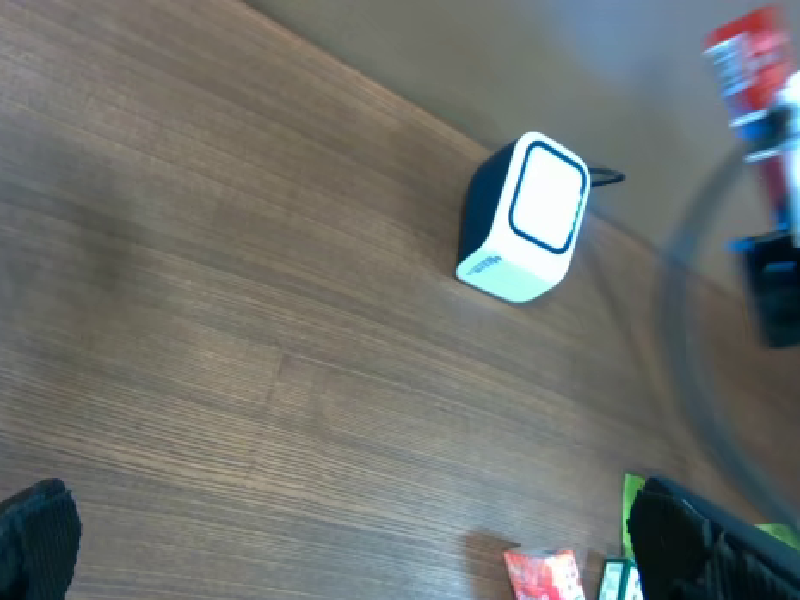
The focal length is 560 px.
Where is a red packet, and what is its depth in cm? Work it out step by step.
Location: (546, 578)
Edge pixels: (513, 583), (580, 583)
Apparent size = 580 - 513 = 67 px
Physical size ≈ 4.9 cm
Depth = focal length * physical size / apparent size = 560 * 4.9 / 67 = 41.0 cm
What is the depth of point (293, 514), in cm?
36.5
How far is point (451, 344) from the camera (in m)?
0.47
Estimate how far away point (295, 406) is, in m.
0.39
